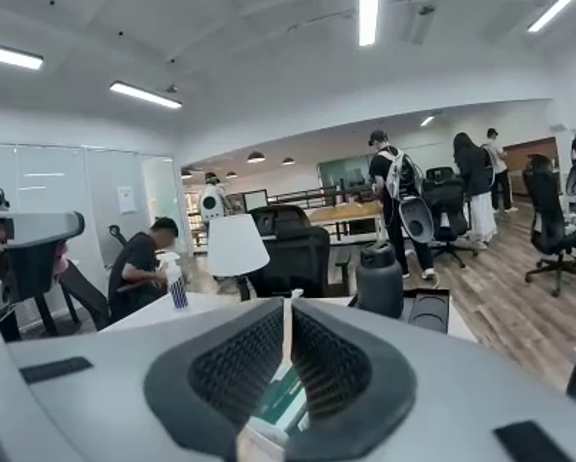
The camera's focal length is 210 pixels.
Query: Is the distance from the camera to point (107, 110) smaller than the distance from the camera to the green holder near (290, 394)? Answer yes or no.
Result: no
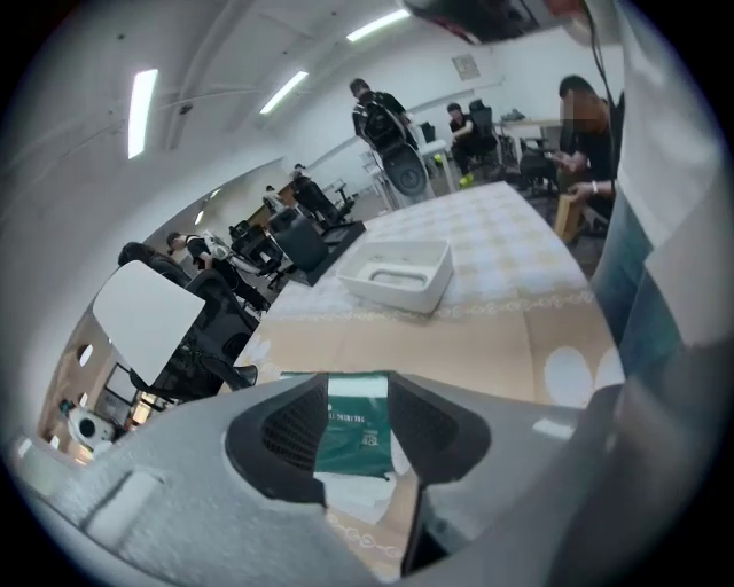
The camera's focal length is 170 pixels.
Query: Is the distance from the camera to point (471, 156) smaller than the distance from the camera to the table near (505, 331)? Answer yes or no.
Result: no
